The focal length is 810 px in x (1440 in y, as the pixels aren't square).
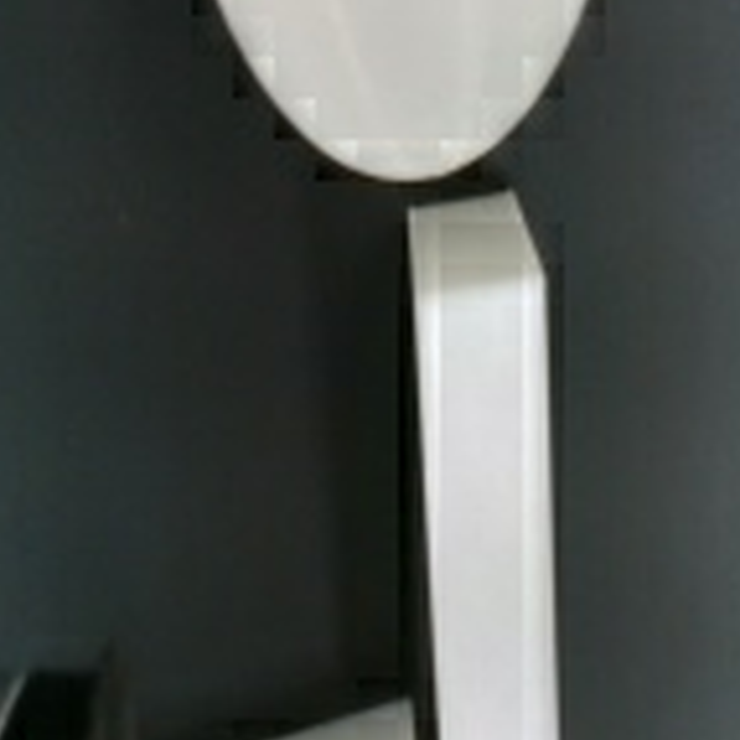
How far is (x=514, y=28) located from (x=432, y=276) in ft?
0.116

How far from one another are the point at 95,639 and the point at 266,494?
0.126ft

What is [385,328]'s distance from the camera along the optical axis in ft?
0.522

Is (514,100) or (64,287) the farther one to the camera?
(64,287)

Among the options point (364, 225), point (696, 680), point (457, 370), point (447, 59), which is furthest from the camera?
point (696, 680)

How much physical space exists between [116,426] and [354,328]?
47mm

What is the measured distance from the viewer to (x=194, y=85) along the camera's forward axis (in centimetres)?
15.0

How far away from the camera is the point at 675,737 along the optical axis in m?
0.179

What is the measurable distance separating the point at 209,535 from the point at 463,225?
64mm

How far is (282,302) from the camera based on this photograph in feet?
0.518

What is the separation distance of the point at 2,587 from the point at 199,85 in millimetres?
70

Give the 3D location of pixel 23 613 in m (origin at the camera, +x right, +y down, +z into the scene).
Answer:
(-0.068, 0.027, 0.171)

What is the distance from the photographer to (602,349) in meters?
0.161

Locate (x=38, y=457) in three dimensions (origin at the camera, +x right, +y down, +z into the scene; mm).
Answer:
(-63, 9, 164)

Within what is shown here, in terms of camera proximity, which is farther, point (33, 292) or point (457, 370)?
point (33, 292)

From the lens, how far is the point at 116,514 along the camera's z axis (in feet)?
0.548

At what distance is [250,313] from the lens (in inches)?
6.24

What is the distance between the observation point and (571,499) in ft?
0.548

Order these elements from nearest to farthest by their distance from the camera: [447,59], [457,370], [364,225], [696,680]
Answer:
[447,59]
[457,370]
[364,225]
[696,680]

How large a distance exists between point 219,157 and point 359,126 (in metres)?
0.054

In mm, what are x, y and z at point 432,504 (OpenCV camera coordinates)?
(10, 12, 133)

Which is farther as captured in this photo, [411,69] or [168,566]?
[168,566]

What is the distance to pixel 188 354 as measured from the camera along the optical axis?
160 millimetres
